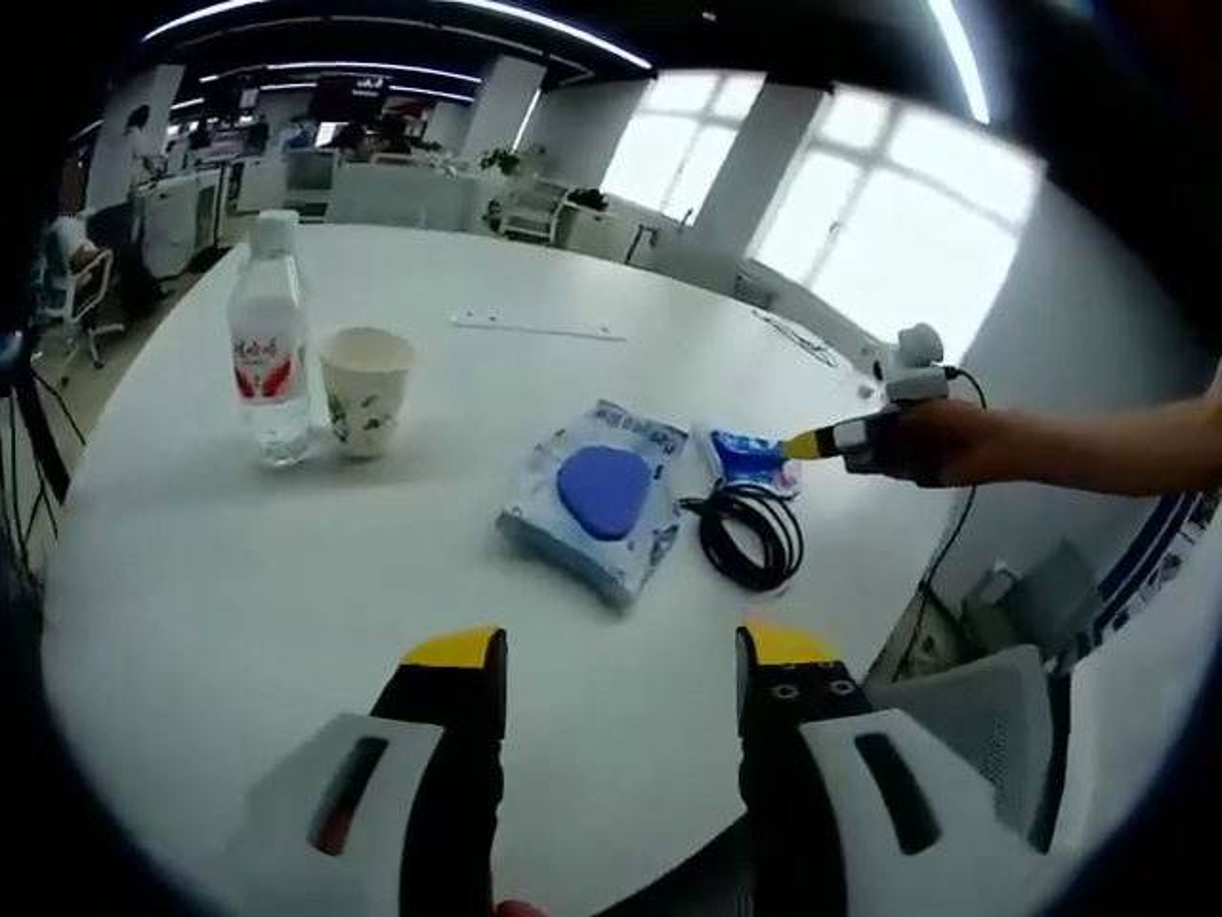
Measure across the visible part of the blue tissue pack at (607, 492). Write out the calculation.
Real size ≈ 13.5 cm
Edge pixels: (537, 445), (675, 537)
Size in pixels = √((675 - 537)² + (537 - 445)²) = 166 px
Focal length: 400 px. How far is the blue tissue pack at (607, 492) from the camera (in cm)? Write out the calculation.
Depth = focal length · real size / size in pixels = 400 · 13.5 / 166 = 32.5 cm
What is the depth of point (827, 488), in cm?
51.7
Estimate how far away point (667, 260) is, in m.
3.21
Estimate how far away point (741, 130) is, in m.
2.40
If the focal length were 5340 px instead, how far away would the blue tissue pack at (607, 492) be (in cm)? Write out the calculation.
Depth = focal length · real size / size in pixels = 5340 · 13.5 / 166 = 434.3 cm
